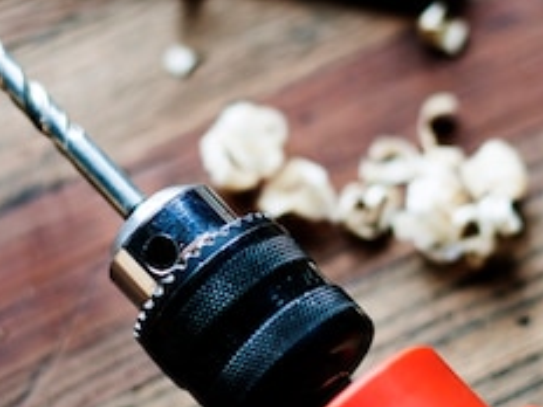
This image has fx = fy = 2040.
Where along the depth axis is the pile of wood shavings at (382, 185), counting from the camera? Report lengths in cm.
51.3
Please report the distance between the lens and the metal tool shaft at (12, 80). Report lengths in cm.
46.5
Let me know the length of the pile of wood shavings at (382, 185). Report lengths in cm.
8.2
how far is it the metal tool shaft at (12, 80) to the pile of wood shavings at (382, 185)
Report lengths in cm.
10.3
